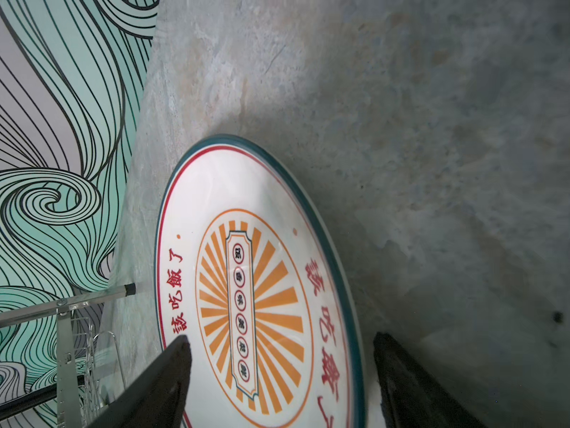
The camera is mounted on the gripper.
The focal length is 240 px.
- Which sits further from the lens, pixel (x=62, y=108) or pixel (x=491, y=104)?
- Pixel (x=62, y=108)
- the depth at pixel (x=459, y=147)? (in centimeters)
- 7.8 centimetres
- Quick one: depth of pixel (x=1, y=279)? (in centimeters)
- 42.9 centimetres
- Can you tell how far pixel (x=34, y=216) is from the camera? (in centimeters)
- 38.4 centimetres
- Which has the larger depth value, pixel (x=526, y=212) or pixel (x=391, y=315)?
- Pixel (x=391, y=315)
